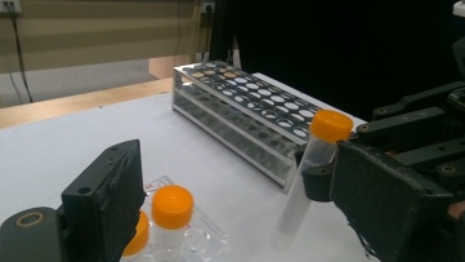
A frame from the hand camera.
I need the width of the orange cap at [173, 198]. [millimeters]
around 19 millimeters
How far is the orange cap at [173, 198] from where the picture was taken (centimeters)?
around 13.9 centimeters
